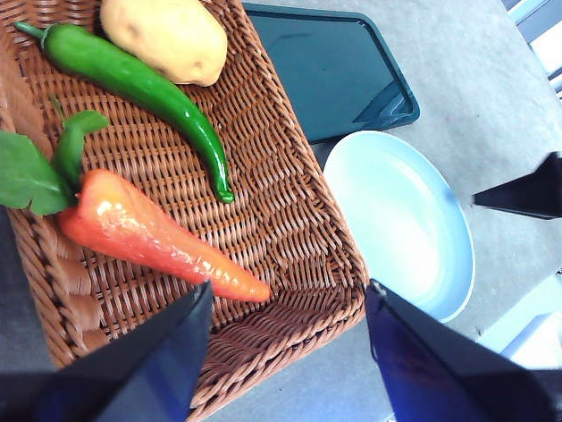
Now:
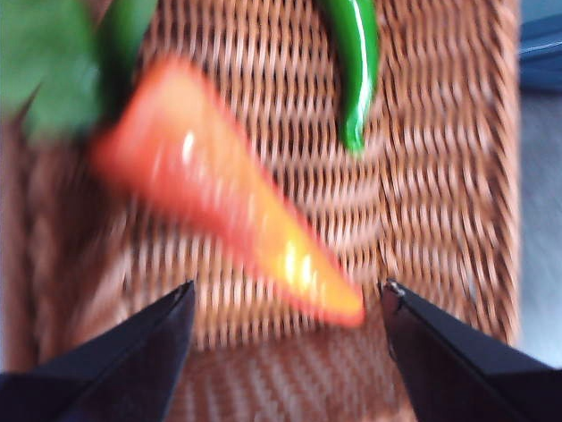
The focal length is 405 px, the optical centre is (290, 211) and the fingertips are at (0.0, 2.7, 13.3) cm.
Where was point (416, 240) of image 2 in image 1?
[291, 243]
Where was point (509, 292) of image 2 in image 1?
[351, 246]
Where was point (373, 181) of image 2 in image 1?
[250, 217]
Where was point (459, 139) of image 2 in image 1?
[287, 173]
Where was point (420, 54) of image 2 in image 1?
[246, 135]
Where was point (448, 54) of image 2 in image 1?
[261, 130]
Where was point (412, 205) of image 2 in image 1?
[279, 222]
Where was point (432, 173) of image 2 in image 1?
[282, 198]
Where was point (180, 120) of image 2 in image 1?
[119, 200]
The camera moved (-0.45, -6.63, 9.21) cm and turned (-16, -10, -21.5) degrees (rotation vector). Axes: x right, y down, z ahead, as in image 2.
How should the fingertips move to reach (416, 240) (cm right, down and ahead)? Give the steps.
Same point in image 1: (291, 243)
Lens distortion: small
Without the rotation = (291, 243) rotated by (16, 10, 21.5) degrees = (371, 142)
Shift in y = 142 - 240 = -98 px
Pixels from centre = 142 - 211 = -69 px
Depth = (focal length * move down - pixels from centre * move ahead) / shift = (405 * (-6.63) - (-69) * 9.21) / (-98) = (-2685.15 - (-635.49)) / (-98) = -2049.66 / (-98) = 20.9 cm
Right of the camera = (x - centre x) * depth / focal length = (416 - 290) * 20.9 / 405 = 6.5 cm
Down from the camera = (y - centre y) * depth / focal length = (240 - 211) * 20.9 / 405 = 1.5 cm
From the fingertips = (right, down, depth) - fingertips = (6.5, 1.5, 20.9) - (0.0, 2.7, 13.3) = (6.5, -1.2, 7.6) cm
If I closed now, would that point be between the fingertips? no
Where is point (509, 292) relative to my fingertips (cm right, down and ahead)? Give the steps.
Same point in image 1: (351, 246)
Lens distortion: small
Without the rotation = (351, 246) rotated by (16, 10, 21.5) degrees = (429, 168)
Shift in y = 168 - 292 = -124 px
Pixels from centre = 168 - 211 = -43 px
Depth = (focal length * move down - pixels from centre * move ahead) / shift = (405 * (-6.63) - (-43) * 9.21) / (-124) = (-2685.15 - (-396.03)) / (-124) = -2289.12 / (-124) = 18.5 cm
Right of the camera = (x - centre x) * depth / focal length = (509 - 290) * 18.5 / 405 = 10.0 cm
Down from the camera = (y - centre y) * depth / focal length = (292 - 211) * 18.5 / 405 = 3.7 cm
From the fingertips = (right, down, depth) - fingertips = (10.0, 3.7, 18.5) - (0.0, 2.7, 13.3) = (10.0, 1.0, 5.2) cm
If I closed now, would that point be between the fingertips? no
